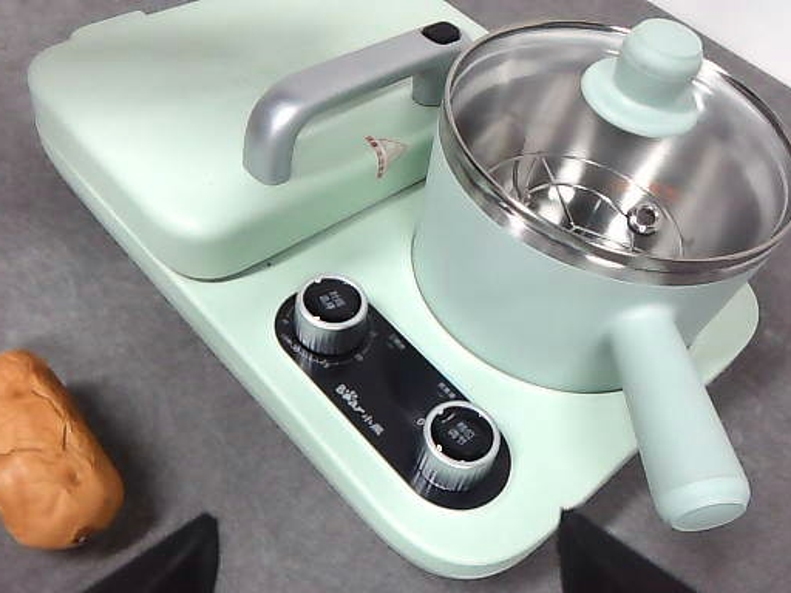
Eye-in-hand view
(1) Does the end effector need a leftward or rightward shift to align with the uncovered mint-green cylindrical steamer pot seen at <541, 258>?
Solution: right
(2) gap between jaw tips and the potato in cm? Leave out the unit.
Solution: 21.2
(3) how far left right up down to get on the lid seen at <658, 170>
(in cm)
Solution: 12.6 right and 4.0 up
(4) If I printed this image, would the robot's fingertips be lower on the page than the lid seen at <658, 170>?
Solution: yes
